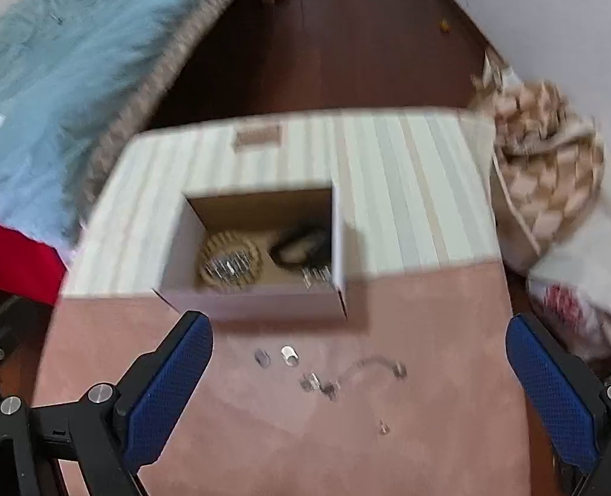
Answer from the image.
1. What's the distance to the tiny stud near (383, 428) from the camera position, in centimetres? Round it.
30
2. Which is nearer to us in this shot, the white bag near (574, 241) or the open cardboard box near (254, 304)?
open cardboard box
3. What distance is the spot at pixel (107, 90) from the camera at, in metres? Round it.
0.59
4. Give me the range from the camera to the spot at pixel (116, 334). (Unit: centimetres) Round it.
40
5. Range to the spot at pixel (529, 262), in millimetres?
689
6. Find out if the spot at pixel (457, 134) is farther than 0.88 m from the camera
No.
